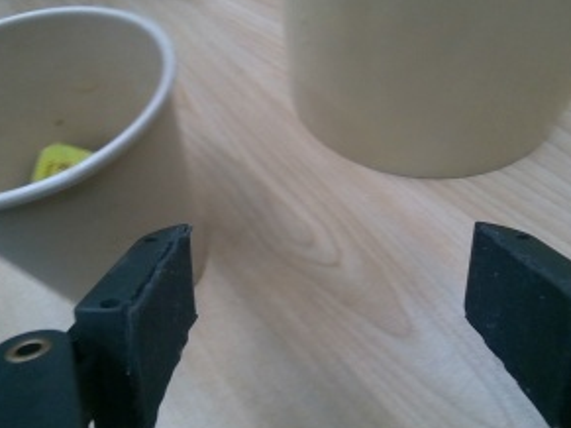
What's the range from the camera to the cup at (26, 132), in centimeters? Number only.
13.9
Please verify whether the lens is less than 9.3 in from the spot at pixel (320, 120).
Yep
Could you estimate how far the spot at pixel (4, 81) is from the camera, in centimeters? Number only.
12.8
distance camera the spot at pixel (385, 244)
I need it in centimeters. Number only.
16.6
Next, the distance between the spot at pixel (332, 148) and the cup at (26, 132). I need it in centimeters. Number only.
11.9
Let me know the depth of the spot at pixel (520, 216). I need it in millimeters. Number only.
169
